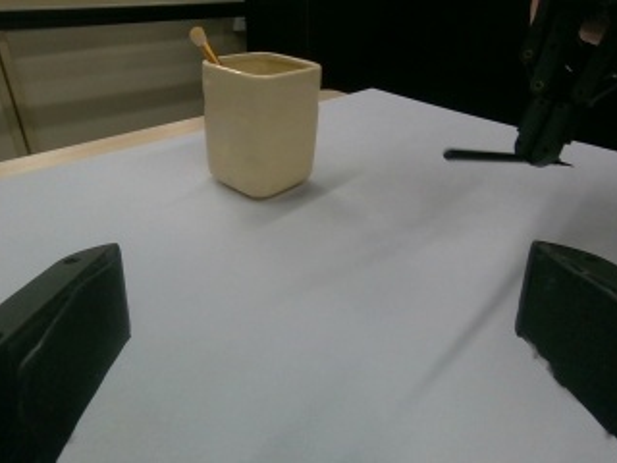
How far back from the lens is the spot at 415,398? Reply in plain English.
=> Seen from the camera, the spot at 415,398 lies at a depth of 0.7 feet.
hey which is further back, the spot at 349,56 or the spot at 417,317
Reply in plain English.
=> For the spot at 349,56 versus the spot at 417,317, the deeper object is the spot at 349,56.
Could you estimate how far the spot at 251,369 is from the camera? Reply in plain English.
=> From where the picture was taken, the spot at 251,369 is about 0.7 feet away.
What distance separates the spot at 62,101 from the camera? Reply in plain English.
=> The spot at 62,101 has a depth from the camera of 4.4 feet.
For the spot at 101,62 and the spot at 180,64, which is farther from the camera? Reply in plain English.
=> Of the spot at 101,62 and the spot at 180,64, the more remote from the camera is the spot at 180,64.
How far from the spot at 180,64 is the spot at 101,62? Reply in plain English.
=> The spot at 180,64 lies at a distance from the spot at 101,62 of about 1.0 feet.
